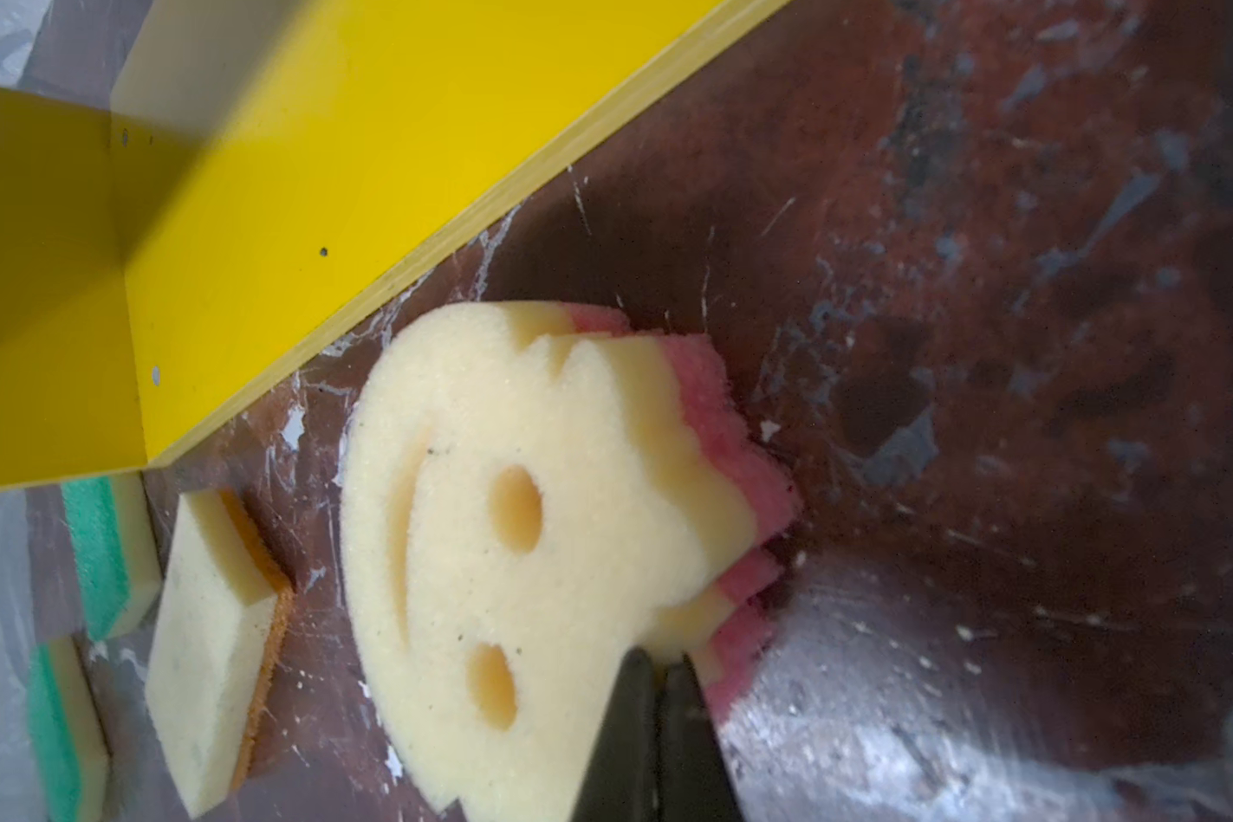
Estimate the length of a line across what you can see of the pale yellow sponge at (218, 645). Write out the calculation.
Real span ~ 12.8 cm
Opposite edges: (188, 812), (243, 510)
Apparent span = sqrt((243 - 188)**2 + (812 - 510)**2) = 307 px
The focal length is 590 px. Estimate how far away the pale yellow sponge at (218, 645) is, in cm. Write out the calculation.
Distance from the camera = focal length * real span / apparent span = 590 * 12.8 / 307 = 24.6 cm
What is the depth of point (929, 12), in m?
0.103
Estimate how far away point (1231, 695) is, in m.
0.082
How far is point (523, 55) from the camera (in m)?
0.144
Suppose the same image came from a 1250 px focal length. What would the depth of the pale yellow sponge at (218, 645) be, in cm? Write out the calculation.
Distance from the camera = focal length * real span / apparent span = 1250 * 12.8 / 307 = 52.1 cm
